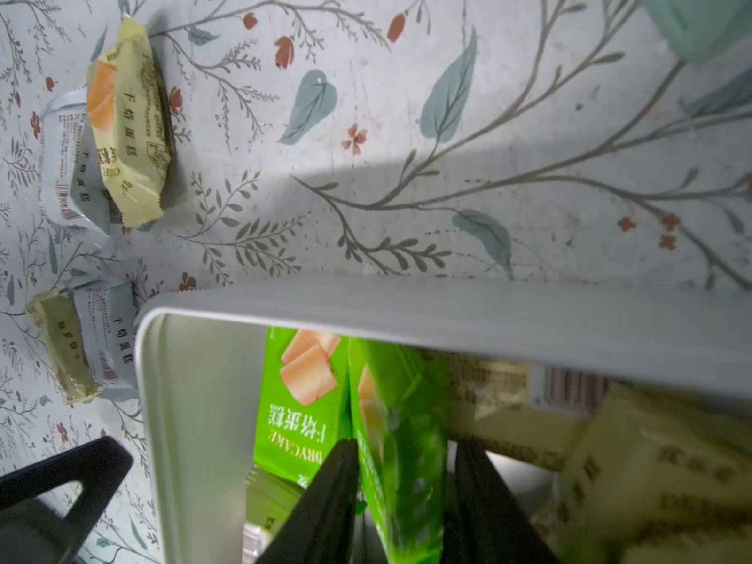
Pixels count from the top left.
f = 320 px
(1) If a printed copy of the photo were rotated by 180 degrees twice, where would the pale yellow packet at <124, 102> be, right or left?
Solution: Left.
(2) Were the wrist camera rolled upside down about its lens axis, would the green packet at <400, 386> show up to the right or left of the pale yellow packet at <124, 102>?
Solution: Left.
